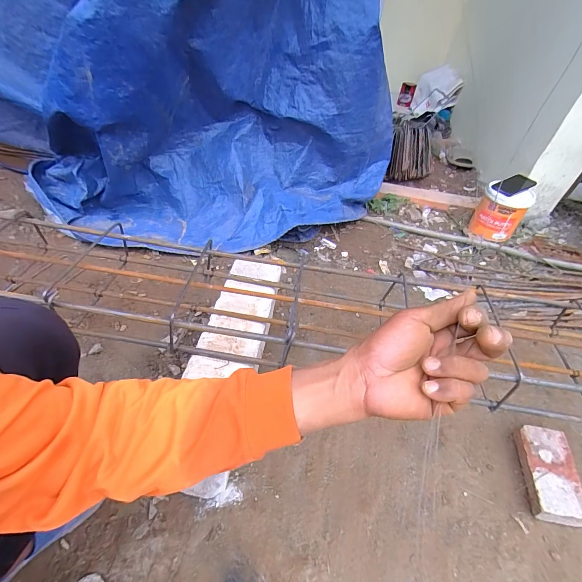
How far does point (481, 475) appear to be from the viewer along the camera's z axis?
608 millimetres

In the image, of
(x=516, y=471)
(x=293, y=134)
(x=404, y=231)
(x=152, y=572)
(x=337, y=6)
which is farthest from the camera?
(x=404, y=231)

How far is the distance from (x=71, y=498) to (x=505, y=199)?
4.382 ft

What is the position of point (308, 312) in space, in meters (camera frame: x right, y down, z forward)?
(0.045, 0.055, 0.838)

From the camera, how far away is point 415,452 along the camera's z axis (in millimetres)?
619

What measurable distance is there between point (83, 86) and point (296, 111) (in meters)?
0.55

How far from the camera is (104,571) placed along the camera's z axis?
0.46 meters

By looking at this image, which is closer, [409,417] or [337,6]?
[409,417]

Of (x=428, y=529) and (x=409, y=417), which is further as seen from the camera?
(x=428, y=529)

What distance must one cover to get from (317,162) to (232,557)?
40.73 inches

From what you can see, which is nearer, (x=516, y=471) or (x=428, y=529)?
(x=428, y=529)

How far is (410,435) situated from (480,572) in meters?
0.21

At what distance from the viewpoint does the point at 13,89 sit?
0.93m

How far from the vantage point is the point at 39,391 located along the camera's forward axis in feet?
0.76

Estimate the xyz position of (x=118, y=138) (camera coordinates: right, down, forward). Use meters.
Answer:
(-0.436, -0.385, 0.807)

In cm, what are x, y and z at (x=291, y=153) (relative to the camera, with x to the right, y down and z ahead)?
(0.1, -45.5, 105.1)

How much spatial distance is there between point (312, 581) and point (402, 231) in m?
1.03

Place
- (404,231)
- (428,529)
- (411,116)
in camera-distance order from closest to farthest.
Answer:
(428,529) < (404,231) < (411,116)

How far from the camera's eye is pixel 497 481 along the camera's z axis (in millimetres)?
605

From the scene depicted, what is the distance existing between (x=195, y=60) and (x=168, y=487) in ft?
3.07

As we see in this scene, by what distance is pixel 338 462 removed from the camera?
59.7cm

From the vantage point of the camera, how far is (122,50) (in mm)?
665

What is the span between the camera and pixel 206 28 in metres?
0.76
